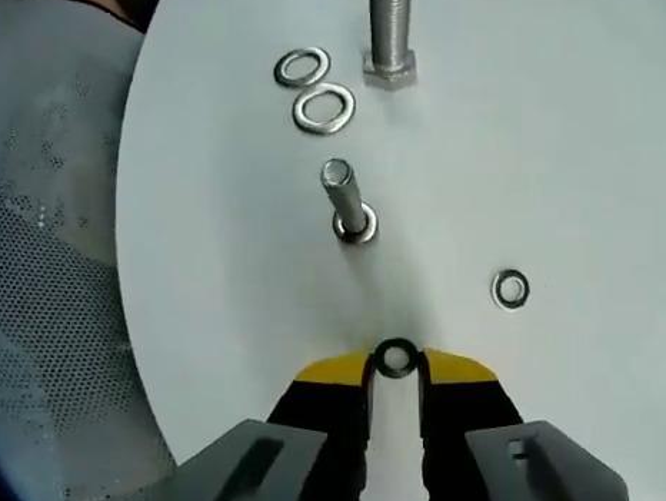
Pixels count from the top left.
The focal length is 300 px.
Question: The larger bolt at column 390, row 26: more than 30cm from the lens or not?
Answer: No.

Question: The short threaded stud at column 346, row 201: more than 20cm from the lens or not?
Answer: No.

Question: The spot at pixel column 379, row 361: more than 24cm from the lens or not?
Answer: No.

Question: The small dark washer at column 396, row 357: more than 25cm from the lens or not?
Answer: No.

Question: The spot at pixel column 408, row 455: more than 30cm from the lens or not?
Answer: No.

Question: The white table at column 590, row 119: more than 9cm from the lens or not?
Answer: Yes.

